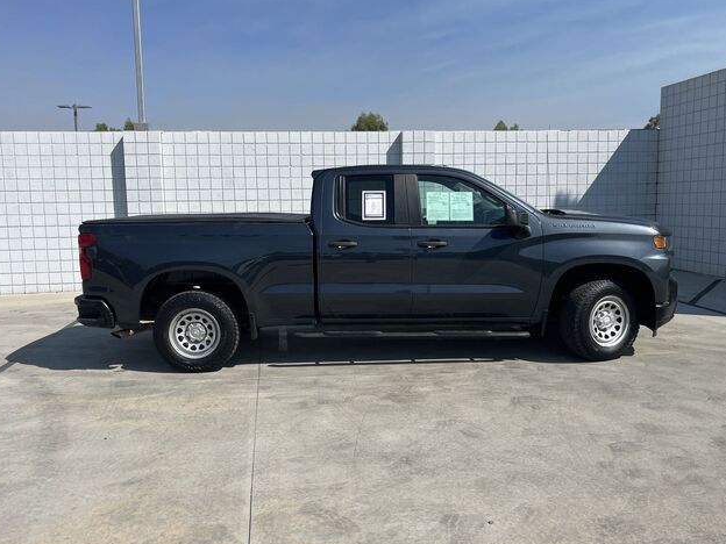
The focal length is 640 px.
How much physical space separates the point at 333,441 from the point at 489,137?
8.61 meters

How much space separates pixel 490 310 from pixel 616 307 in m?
1.27

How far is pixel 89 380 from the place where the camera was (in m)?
6.06

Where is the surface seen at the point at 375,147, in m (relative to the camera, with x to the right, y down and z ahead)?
(0.22, -2.27, 11.57)

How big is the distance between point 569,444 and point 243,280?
3.26 meters

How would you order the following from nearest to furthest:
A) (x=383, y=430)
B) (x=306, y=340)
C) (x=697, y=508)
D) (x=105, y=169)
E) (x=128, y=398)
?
1. (x=697, y=508)
2. (x=383, y=430)
3. (x=128, y=398)
4. (x=306, y=340)
5. (x=105, y=169)

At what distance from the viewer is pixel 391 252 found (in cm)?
610

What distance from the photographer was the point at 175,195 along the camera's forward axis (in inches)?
443

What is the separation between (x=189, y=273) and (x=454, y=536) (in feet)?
12.9

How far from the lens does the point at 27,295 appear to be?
10926mm

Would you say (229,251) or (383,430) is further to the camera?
(229,251)

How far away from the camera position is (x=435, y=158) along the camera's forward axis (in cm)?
1169

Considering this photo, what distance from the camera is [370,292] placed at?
616 cm

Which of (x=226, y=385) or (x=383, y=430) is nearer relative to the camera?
(x=383, y=430)

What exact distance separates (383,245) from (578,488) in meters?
3.01

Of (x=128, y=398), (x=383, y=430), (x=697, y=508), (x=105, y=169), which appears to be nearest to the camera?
(x=697, y=508)

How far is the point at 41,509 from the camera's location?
140 inches

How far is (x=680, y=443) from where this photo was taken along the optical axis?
14.3 feet

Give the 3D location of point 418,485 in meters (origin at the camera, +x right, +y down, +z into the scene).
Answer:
(0.33, 1.27, 3.80)

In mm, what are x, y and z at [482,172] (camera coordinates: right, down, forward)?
(2225, -1856, 11898)

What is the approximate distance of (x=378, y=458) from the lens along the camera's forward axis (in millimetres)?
4193

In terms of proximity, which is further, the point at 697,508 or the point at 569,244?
the point at 569,244

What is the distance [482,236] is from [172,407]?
3.21 m
